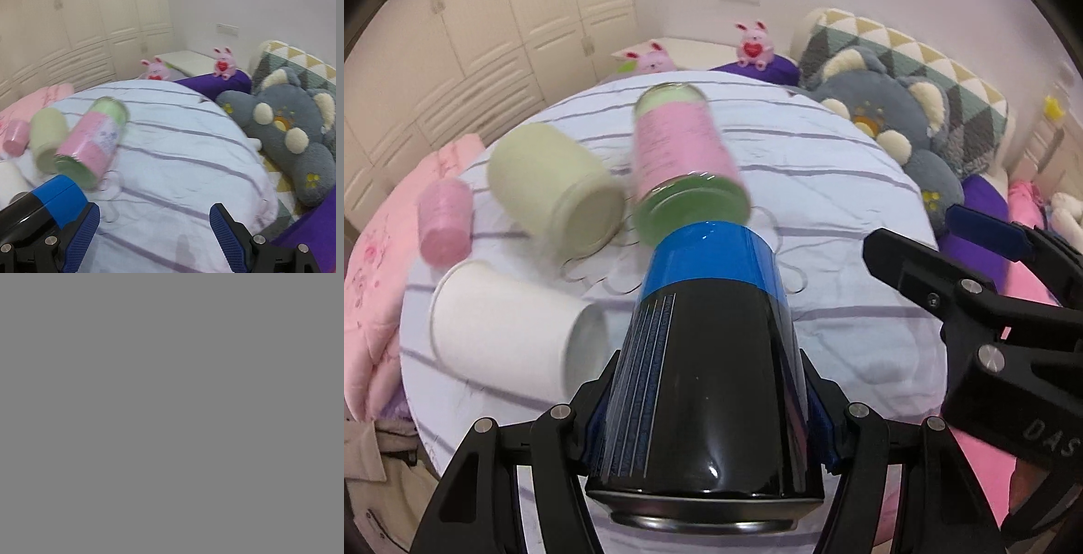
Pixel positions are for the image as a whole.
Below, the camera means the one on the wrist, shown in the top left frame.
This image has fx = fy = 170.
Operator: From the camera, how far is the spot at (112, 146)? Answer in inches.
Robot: ~8.7 in
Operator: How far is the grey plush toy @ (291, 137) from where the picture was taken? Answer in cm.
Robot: ~50.0 cm
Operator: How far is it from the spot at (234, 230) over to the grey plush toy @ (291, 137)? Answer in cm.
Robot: ~58.8 cm
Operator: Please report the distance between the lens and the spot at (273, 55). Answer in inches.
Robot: ~26.6 in
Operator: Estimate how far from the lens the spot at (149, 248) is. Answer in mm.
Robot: ~138 mm
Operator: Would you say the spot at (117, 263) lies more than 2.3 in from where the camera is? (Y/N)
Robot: Y
